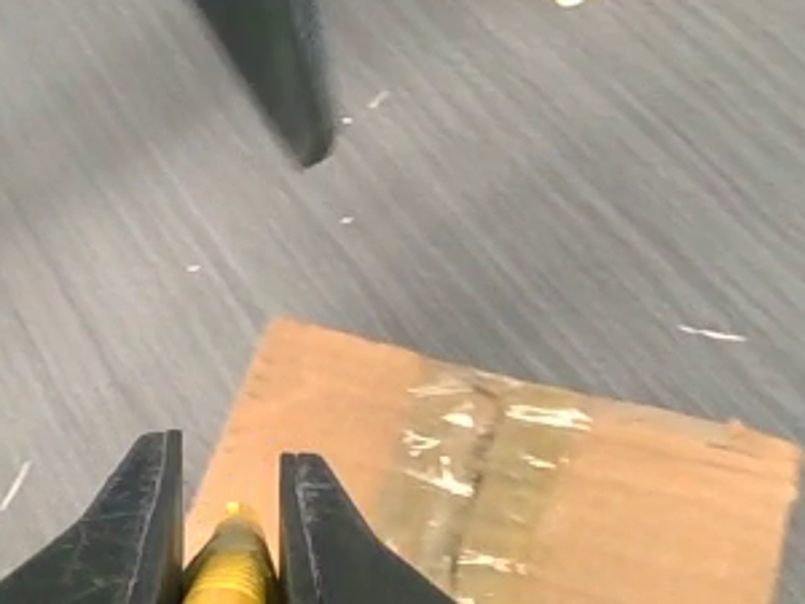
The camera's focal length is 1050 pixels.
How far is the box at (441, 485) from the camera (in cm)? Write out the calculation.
True size ≈ 15.8 cm
Edge pixels: (224, 436), (778, 563)
Size in pixels = √((778 - 224)² + (563 - 436)²) = 568 px
Distance from the camera = focal length · true size / size in pixels = 1050 · 15.8 / 568 = 29.2 cm
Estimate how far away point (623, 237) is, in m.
0.435
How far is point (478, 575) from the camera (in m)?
0.290
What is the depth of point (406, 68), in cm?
50.2
